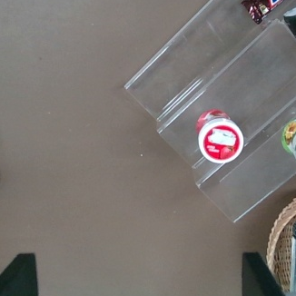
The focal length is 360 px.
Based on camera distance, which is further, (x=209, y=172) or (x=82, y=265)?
(x=82, y=265)

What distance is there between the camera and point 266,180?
1.899ft

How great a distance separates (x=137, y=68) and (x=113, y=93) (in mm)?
57

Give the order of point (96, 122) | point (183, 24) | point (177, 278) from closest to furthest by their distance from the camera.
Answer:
point (183, 24)
point (96, 122)
point (177, 278)

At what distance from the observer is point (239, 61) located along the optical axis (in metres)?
0.56

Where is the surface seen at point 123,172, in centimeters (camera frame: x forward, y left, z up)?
(63.6, 4.3, -4.3)

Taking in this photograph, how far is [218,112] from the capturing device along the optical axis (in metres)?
0.45

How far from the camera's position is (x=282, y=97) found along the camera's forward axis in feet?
1.90

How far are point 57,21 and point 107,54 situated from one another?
92 mm

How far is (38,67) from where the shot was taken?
1.931ft

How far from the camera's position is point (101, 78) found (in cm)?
58.7

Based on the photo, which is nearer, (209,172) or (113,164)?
(209,172)

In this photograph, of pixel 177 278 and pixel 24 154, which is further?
pixel 177 278

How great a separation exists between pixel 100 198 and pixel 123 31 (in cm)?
29.3

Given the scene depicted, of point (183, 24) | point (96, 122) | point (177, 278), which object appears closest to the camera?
point (183, 24)

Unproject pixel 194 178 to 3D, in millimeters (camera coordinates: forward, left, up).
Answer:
(631, -82, -53)

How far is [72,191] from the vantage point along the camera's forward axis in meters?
0.66

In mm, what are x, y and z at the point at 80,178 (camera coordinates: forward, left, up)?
(645, 119, -53)

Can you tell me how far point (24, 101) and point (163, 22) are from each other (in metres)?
0.27

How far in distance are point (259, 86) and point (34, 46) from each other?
1.207ft

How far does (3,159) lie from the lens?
2.114 feet

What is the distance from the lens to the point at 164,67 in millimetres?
573

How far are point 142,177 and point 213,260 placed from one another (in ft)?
0.69
